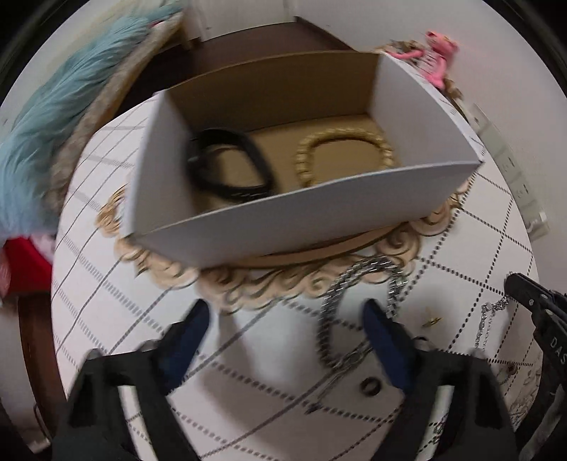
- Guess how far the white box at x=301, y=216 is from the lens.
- 9.2cm
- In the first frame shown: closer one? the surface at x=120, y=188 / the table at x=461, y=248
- the table at x=461, y=248
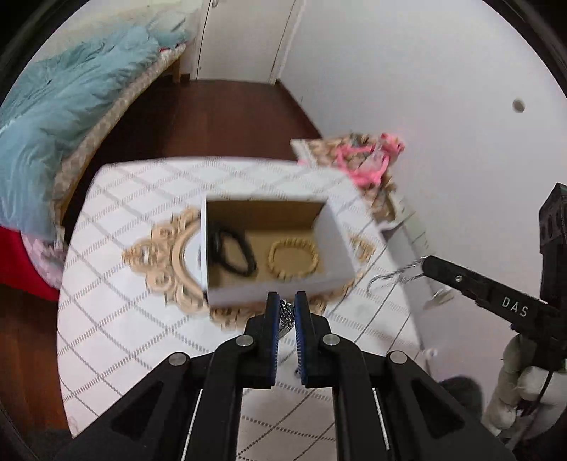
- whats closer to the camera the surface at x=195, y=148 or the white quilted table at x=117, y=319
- the white quilted table at x=117, y=319
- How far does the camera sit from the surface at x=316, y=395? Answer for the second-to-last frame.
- 10.7cm
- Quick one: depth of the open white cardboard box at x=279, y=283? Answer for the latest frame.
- 21.7cm
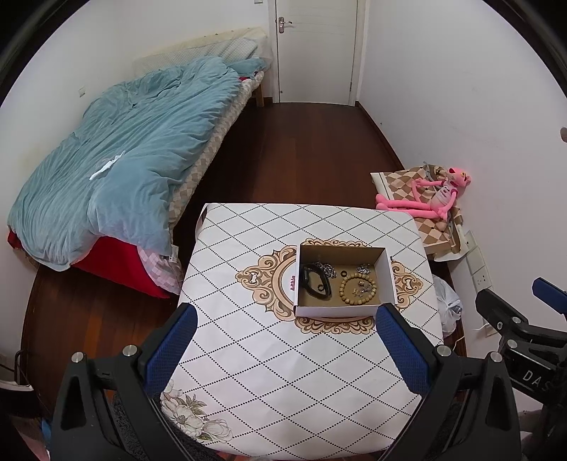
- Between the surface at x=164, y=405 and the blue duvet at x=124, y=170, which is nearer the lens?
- the surface at x=164, y=405
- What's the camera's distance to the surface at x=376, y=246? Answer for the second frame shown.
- 38.0cm
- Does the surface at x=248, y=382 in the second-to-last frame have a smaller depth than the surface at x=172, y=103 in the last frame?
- yes
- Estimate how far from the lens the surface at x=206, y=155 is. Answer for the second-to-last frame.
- 103.3cm
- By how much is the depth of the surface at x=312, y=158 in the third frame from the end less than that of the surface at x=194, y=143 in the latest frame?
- 47.6cm
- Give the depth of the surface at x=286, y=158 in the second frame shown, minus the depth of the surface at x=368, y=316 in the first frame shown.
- 109.8cm
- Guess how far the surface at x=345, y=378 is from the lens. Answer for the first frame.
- 10.9cm
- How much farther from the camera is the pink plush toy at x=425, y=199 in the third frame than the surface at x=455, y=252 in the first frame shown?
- 73.1cm
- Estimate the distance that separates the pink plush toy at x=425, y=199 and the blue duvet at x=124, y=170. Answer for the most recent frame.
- 115.8cm
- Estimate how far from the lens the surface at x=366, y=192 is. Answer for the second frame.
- 84.9cm
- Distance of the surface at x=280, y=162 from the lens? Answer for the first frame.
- 15.9cm
